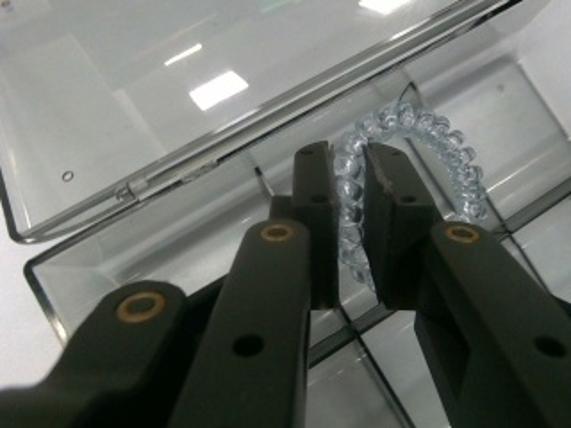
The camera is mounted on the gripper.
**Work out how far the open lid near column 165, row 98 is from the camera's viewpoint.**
approximately 149 millimetres

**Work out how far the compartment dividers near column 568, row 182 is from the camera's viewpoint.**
approximately 142 millimetres

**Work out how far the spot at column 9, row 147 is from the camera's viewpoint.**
approximately 146 millimetres

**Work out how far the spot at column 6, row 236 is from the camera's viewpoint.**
approximately 143 millimetres

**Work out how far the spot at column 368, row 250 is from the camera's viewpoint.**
approximately 104 millimetres

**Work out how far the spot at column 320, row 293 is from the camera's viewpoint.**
approximately 91 millimetres

